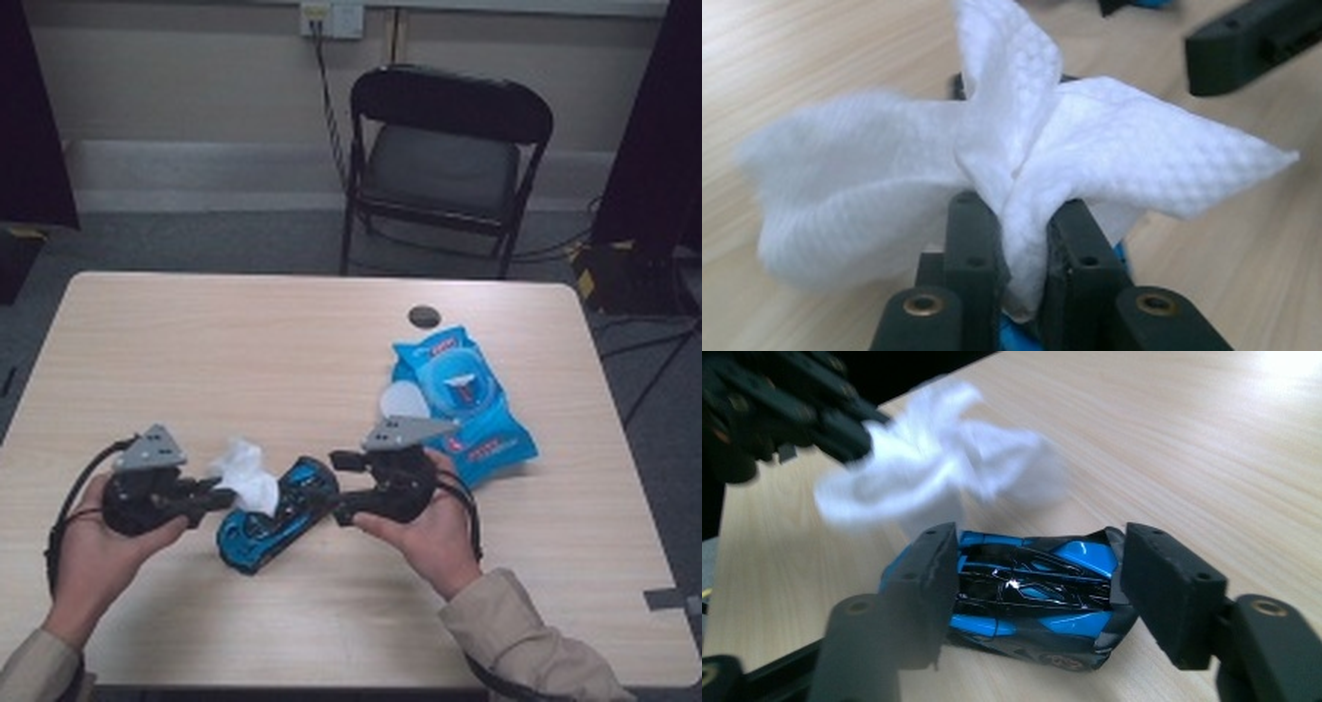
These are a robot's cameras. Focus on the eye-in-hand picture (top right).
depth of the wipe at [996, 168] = 100 millimeters
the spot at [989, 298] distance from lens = 73 millimeters
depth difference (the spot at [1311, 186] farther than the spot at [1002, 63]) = 141 millimeters
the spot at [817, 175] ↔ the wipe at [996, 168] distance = 58 millimeters
